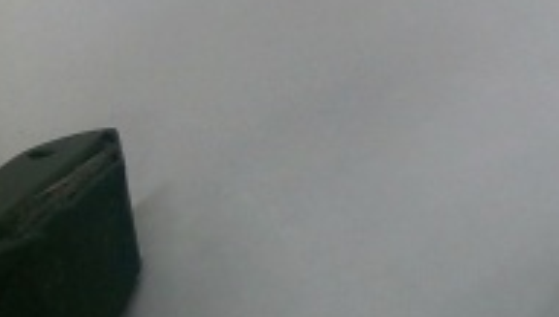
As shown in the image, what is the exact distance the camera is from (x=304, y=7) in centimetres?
11.9

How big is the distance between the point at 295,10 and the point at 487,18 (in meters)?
0.036

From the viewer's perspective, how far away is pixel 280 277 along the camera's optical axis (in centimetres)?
9.9

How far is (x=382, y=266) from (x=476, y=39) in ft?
0.150

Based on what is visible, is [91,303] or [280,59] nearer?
[91,303]

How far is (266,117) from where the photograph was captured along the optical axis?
11.1 centimetres

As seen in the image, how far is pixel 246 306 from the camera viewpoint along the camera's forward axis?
0.320 feet

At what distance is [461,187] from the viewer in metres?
0.100

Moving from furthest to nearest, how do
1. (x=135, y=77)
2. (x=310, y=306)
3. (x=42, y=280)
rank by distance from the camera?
(x=135, y=77) > (x=310, y=306) > (x=42, y=280)

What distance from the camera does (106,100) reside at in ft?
0.382

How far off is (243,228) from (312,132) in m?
0.020

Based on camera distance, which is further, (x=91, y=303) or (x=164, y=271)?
(x=164, y=271)

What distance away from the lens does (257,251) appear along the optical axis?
3.98 inches

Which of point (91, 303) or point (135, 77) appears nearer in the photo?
point (91, 303)

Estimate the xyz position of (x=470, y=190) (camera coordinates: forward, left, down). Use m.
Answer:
(0.100, -0.031, 0.005)

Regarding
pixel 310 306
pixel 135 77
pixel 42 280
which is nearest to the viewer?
pixel 42 280

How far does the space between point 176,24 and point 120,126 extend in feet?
0.072

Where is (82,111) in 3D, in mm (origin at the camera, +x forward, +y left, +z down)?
(116, 33, -8)

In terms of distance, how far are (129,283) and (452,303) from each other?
4.9 centimetres

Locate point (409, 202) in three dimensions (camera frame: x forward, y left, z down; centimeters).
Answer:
(10.1, -2.1, 0.7)

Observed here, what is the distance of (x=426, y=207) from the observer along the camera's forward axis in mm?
100

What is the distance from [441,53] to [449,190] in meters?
0.026

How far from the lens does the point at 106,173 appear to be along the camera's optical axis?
0.276ft
